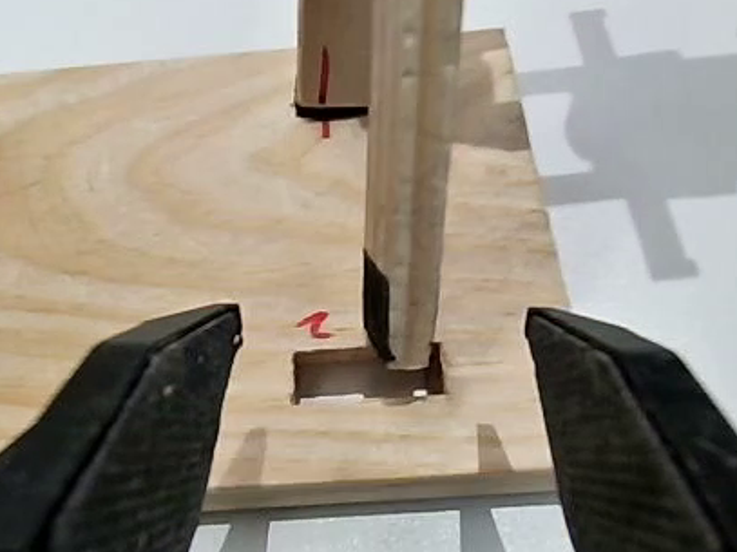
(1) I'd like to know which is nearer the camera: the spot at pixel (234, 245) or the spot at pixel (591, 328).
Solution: spot at pixel (591, 328)
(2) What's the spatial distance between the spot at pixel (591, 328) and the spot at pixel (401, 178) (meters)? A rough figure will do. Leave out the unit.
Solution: 0.04
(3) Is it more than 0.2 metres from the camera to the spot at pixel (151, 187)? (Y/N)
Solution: N
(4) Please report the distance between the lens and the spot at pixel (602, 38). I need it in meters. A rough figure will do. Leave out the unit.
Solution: 0.21
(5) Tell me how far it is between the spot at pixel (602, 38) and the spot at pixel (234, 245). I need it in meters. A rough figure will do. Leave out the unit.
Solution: 0.16
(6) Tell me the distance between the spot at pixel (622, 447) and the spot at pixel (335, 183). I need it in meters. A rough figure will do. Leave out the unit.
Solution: 0.12
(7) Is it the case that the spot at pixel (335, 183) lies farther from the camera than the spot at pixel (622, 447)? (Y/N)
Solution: Y
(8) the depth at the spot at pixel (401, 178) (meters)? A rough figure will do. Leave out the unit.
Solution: 0.09
